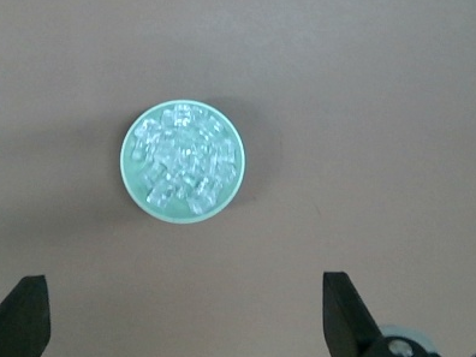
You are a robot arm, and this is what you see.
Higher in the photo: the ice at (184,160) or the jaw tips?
The ice at (184,160).
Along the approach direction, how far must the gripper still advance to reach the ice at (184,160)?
36.3 cm.
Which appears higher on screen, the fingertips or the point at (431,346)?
The fingertips.
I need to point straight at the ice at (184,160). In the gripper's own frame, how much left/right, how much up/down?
2.2 cm left and 3.7 cm down.
